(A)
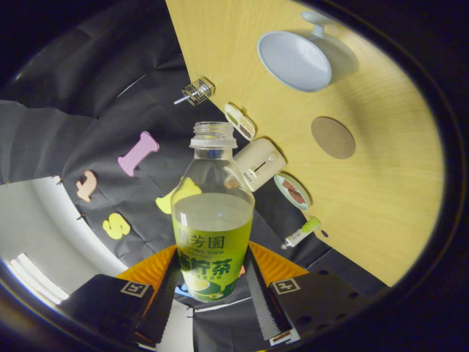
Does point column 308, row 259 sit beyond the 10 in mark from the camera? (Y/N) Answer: Y
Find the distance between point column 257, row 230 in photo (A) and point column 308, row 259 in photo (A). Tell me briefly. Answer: About 17.6 in apart.
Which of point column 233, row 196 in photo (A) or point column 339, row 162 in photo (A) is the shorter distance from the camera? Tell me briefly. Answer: Point column 233, row 196 in photo (A) is nearer.
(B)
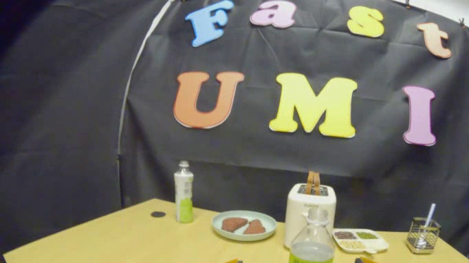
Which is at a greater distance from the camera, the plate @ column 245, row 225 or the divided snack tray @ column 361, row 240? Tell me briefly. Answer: I think the plate.
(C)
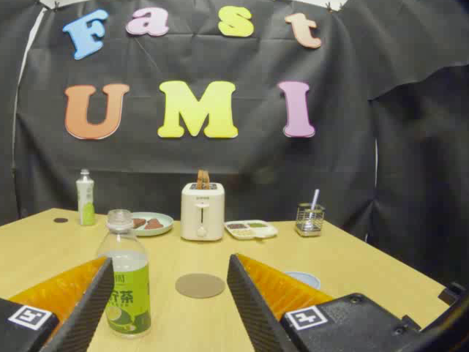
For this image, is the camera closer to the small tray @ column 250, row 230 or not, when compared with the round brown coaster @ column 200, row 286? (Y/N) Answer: N
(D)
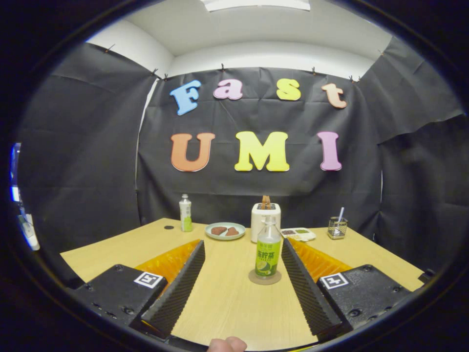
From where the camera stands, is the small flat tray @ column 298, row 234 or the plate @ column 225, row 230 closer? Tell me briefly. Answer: Going with the small flat tray.
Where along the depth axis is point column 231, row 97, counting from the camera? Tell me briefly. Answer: Roughly 39.4 in from the viewpoint.
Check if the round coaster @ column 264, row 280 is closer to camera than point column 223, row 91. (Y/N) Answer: Y
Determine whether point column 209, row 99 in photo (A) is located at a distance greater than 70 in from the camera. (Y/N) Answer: N
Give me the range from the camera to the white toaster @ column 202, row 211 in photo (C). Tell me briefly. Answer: 25.1 in or so.
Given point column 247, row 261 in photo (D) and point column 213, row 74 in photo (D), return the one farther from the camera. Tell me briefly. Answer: Point column 213, row 74 in photo (D), by depth.
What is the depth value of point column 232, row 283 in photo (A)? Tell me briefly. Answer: Around 4.3 in.
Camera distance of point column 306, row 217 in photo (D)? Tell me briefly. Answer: It's about 34.1 in away.
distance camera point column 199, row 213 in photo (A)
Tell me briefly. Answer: Point column 199, row 213 in photo (A) sits about 3.5 in away.
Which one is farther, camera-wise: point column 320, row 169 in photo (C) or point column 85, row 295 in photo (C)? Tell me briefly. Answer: Looks like point column 320, row 169 in photo (C).
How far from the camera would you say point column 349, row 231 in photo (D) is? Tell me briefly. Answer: Close to 24.7 in.
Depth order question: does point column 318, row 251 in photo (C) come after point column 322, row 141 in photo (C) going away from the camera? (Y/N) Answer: N
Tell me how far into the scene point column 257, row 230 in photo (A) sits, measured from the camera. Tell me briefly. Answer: It's roughly 32.1 in from the lens.
